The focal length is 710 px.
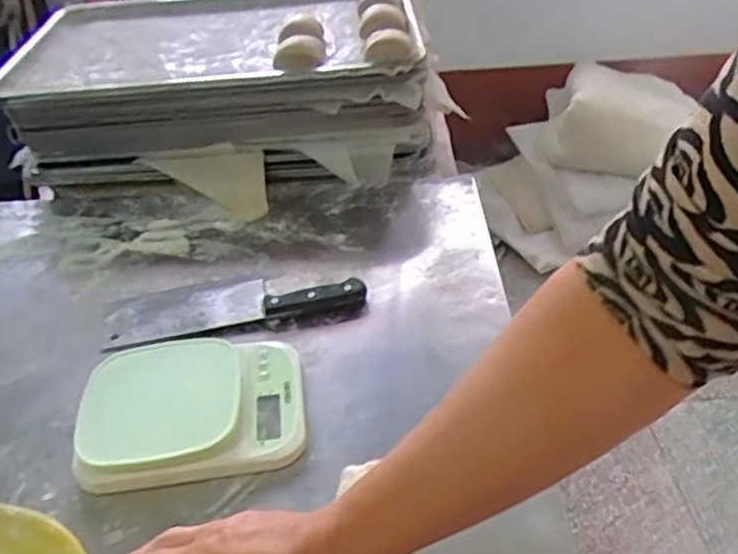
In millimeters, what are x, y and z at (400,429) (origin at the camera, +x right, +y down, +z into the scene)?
(28, 136, 632)

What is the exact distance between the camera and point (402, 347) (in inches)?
28.07

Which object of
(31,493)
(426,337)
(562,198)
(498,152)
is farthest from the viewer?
(498,152)

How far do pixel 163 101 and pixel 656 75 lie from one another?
1.71m

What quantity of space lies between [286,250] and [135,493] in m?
0.35

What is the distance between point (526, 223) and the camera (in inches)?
82.01

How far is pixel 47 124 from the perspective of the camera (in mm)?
987

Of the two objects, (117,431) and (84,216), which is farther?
(84,216)

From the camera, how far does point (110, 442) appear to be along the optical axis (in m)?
0.59

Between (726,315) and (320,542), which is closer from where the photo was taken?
(726,315)

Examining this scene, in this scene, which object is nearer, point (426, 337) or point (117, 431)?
point (117, 431)

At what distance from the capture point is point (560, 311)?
364 millimetres

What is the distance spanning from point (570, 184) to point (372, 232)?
51.48 inches

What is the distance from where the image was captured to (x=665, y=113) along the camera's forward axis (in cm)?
189.5

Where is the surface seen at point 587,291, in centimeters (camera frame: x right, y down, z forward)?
(11.0, 0.7, 35.6)

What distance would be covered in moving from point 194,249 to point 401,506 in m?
0.56

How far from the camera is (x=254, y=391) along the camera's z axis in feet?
2.14

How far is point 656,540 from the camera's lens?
1333mm

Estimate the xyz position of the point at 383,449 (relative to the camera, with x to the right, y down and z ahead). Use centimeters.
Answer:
(1.2, 14.9, 61.5)

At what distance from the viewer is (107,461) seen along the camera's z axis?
0.58 meters

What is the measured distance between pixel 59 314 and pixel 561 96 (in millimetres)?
1826

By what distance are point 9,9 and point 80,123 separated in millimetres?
1350

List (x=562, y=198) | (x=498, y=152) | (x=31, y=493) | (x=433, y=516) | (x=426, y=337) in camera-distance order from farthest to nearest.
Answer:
(x=498, y=152) → (x=562, y=198) → (x=426, y=337) → (x=31, y=493) → (x=433, y=516)
